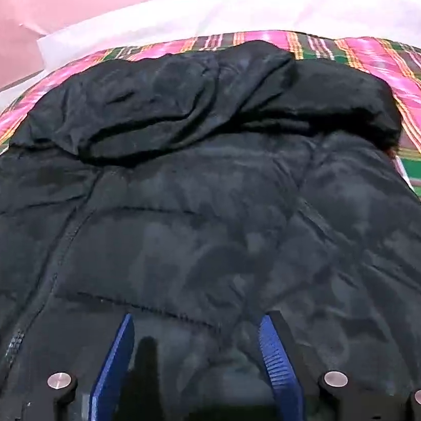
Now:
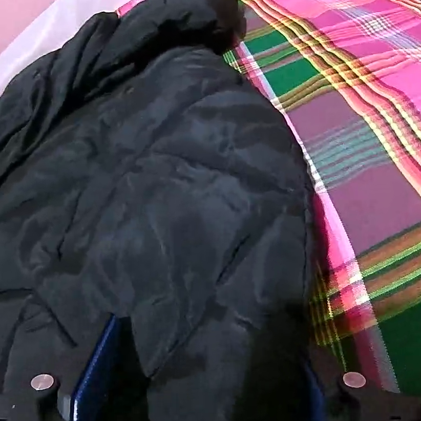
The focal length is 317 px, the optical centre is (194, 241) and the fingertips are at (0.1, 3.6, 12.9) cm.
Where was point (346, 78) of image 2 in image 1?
out of view
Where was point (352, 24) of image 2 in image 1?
out of view
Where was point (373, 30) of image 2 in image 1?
out of view
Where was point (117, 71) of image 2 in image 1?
[287, 120]
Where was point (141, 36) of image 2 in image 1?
[331, 104]
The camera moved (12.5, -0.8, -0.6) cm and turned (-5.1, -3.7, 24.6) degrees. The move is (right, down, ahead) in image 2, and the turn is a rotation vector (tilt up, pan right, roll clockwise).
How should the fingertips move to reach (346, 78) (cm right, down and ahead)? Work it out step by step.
Same point in image 1: out of view, so can't triangulate
Depth ~ 16.4 cm
Right of the camera ~ 9.6 cm
Down from the camera ~ -10.3 cm
From the fingertips = (right, down, depth) - fingertips = (9.6, -10.3, 16.4) - (0.1, 3.6, 12.9) = (9.5, -13.9, 3.5) cm
Would closing now pinch that exact spot? no
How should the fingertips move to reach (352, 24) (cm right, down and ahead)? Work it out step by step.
Same point in image 1: out of view, so can't triangulate
Depth ~ 19.8 cm
Right of the camera ~ 13.5 cm
Down from the camera ~ -18.5 cm
From the fingertips = (right, down, depth) - fingertips = (13.5, -18.5, 19.8) - (0.1, 3.6, 12.9) = (13.4, -22.1, 6.9) cm
Would closing now pinch that exact spot? no
